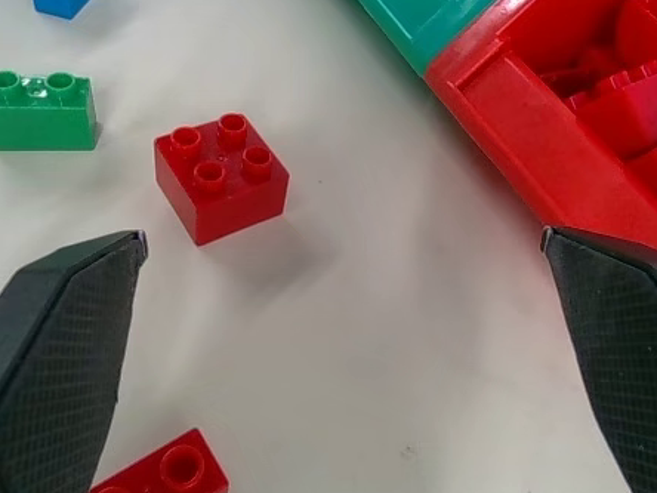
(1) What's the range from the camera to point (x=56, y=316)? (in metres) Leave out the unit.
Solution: 0.069
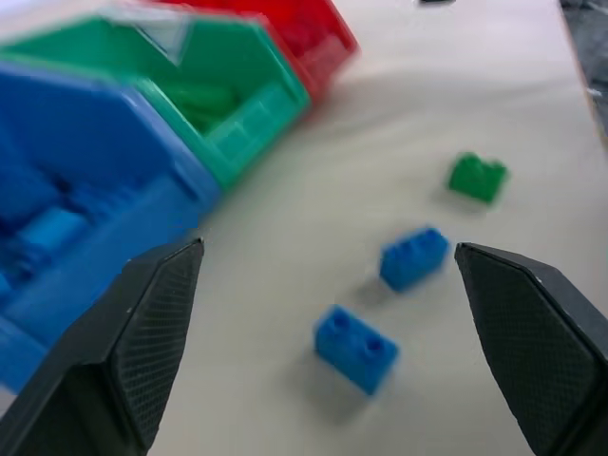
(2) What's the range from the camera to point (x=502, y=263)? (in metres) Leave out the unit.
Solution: 0.081
